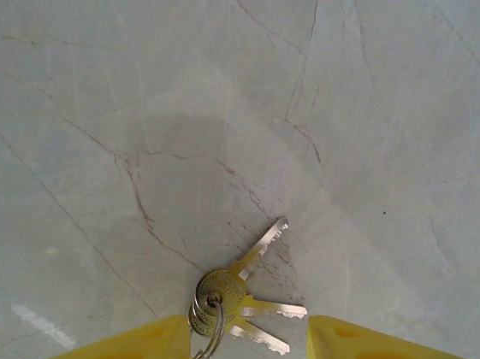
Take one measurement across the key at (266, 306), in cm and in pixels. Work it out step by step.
Actual size ≈ 2.2 cm
Opposite edges: (241, 306), (304, 307)
Apparent size = √((304 − 241)² + (307 − 306)²) = 63 px
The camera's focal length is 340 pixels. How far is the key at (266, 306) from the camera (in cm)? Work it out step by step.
Depth = focal length × actual size / apparent size = 340 × 2.2 / 63 = 11.9 cm
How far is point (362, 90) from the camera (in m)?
0.111
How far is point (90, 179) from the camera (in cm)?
9.9
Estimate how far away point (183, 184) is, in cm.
10.4
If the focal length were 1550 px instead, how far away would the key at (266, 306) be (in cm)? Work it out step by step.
Depth = focal length × actual size / apparent size = 1550 × 2.2 / 63 = 54.1 cm
